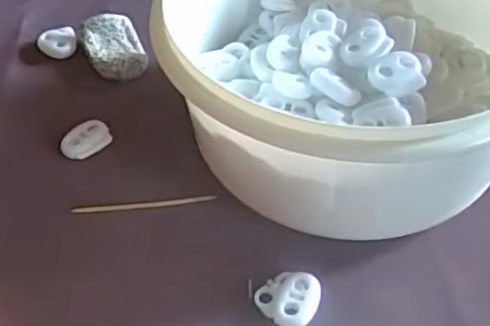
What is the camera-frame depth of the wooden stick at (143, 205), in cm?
25.1
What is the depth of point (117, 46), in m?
0.309
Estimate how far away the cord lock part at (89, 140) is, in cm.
27.4
